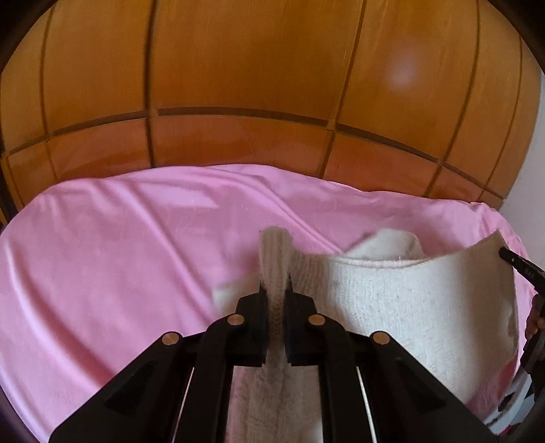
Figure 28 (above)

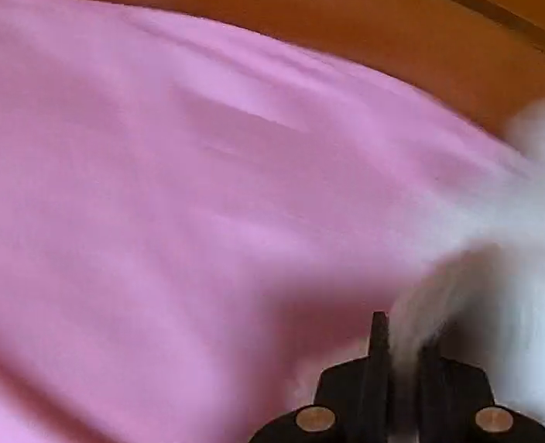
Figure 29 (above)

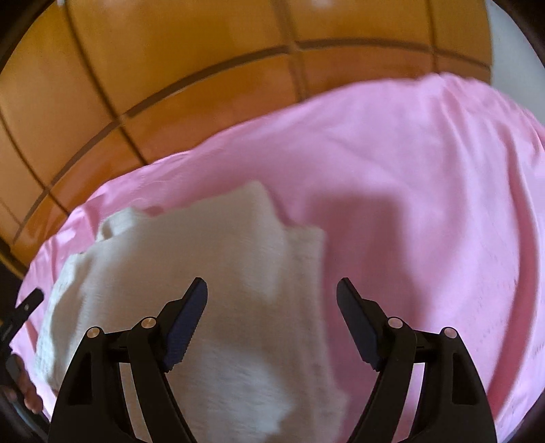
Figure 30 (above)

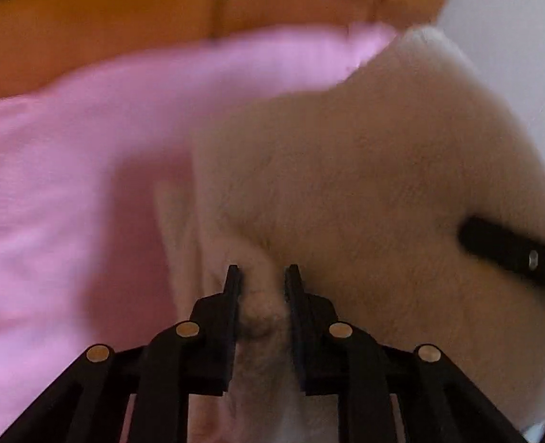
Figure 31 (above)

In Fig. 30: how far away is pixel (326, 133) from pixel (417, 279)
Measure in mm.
Pixel (417, 279) and pixel (326, 133) are 237 mm apart.
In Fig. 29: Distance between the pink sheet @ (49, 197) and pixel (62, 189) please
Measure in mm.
The pink sheet @ (49, 197) and pixel (62, 189) sit about 13 mm from each other.
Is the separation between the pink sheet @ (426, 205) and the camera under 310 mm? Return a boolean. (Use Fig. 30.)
true
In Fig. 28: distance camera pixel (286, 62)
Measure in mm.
From the lens, pixel (286, 62) is about 301 mm away.
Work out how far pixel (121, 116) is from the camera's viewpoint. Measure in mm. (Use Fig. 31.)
Pixel (121, 116) appears at a camera distance of 231 mm.
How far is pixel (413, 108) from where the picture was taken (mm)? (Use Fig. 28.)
Pixel (413, 108) lies at roughly 355 mm from the camera.
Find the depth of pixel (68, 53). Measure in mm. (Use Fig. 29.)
Pixel (68, 53) appears at a camera distance of 432 mm.
